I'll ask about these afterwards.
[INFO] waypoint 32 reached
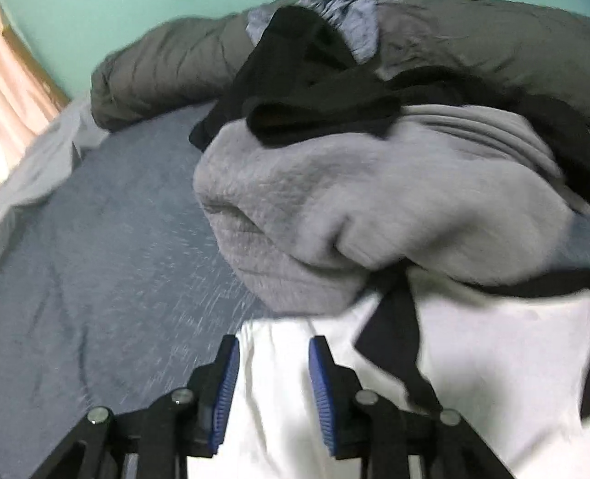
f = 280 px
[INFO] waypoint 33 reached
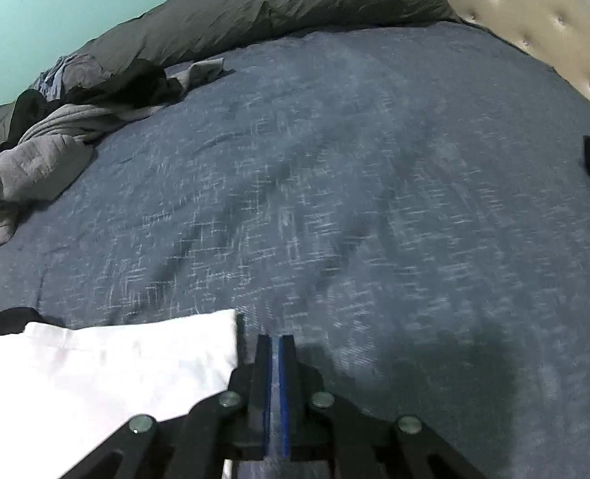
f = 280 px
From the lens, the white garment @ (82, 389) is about 144 mm away.
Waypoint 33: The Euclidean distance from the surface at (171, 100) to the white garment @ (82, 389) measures 478 mm.
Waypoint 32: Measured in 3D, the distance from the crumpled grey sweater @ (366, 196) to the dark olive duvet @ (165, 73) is 691 mm.
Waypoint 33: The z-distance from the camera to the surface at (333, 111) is 315 mm.
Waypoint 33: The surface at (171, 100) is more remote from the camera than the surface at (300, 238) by 232 mm.
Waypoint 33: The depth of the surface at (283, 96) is 363 mm.
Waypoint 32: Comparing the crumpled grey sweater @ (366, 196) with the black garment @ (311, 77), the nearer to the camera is the crumpled grey sweater.
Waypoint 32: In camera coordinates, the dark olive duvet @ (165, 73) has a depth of 578 mm.
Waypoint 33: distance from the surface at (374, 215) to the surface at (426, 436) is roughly 165 mm
